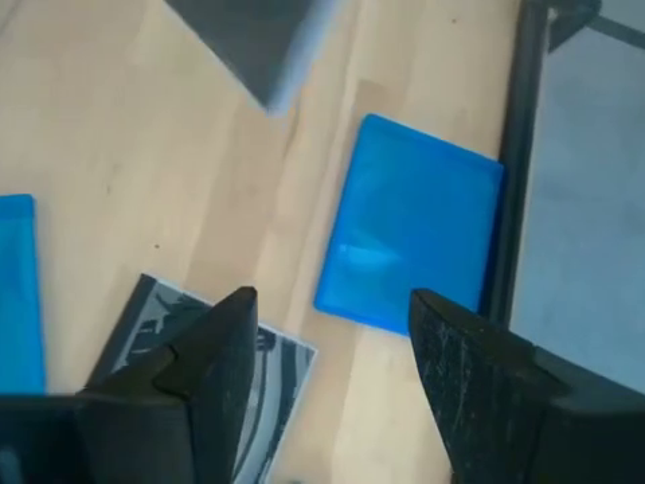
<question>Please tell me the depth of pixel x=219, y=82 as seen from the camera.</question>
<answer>35.6 centimetres</answer>
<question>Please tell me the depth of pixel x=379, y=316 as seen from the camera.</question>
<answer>35.5 centimetres</answer>
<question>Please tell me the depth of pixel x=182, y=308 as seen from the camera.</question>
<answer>31.7 centimetres</answer>
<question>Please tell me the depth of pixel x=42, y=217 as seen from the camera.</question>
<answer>30.1 centimetres</answer>
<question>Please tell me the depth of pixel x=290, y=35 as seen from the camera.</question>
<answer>22.5 centimetres</answer>
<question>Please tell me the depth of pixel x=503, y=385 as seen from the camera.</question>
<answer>6.8 centimetres</answer>
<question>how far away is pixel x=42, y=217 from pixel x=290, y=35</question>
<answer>22.0 centimetres</answer>
